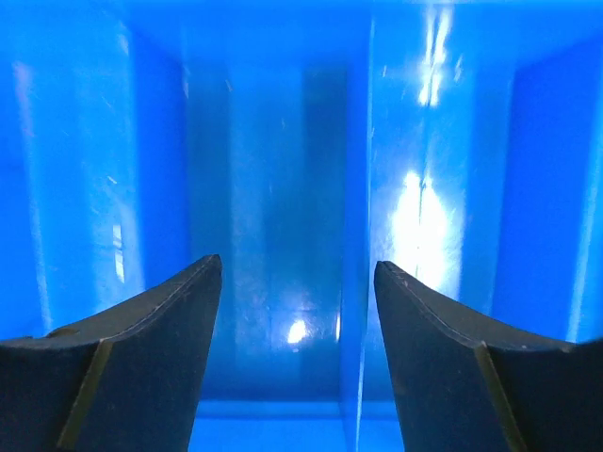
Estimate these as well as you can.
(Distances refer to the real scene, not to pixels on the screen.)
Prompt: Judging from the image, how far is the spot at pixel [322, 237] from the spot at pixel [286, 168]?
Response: About 40 millimeters.

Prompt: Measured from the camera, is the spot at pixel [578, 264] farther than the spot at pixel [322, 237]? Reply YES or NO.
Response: NO.

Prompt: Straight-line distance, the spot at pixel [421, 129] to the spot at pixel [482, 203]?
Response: About 50 millimeters.

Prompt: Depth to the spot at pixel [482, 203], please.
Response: About 187 millimeters.

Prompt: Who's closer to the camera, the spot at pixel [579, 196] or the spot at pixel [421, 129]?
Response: The spot at pixel [579, 196].

